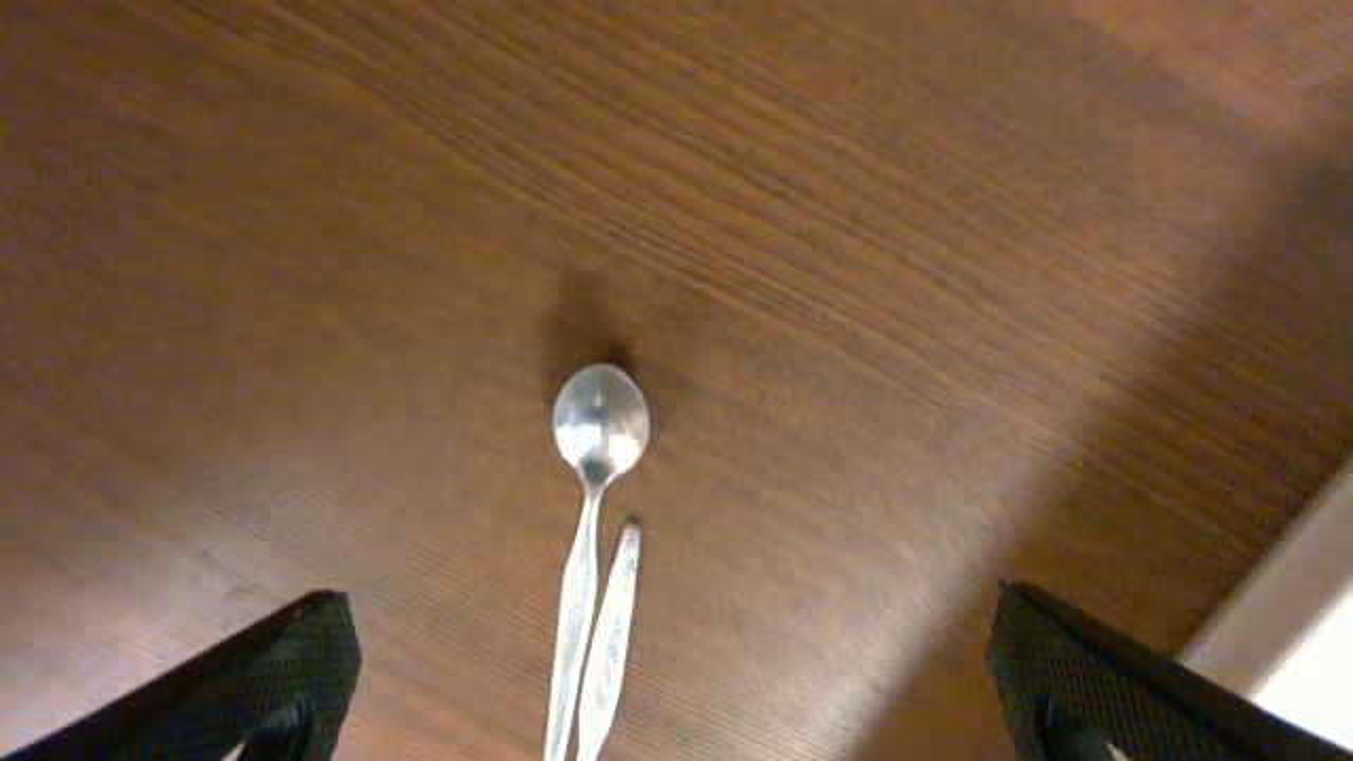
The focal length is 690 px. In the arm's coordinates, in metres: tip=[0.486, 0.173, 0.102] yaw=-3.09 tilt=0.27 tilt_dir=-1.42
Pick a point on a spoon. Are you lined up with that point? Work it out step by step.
Spoon: pixel (599, 404)
Going straight down, the gripper lands at: (685, 426)
Offset right in the picture ~ -0.025 m
Offset up in the picture ~ 0.008 m
Picture right, in the arm's axes = (cos(yaw), sin(yaw)) = (cos(-3.09), sin(-3.09)) = (-0.999, -0.052)
Picture up, in the arm's axes = (-sin(yaw), cos(yaw)) = (0.052, -0.999)
Move = offset right * picture right + offset up * picture up = -0.025 * (-0.999, -0.052) + 0.008 * (0.052, -0.999) = (0.025, -0.007) m
New position = tip + move = (0.486, 0.173) + (0.025, -0.007) = (0.511, 0.166) m
Length of the move = sqrt(0.025**2 + (-0.007)**2) = 0.026 m
Lined up (within 0.02 m)? 0.026 >= 0.02, so no
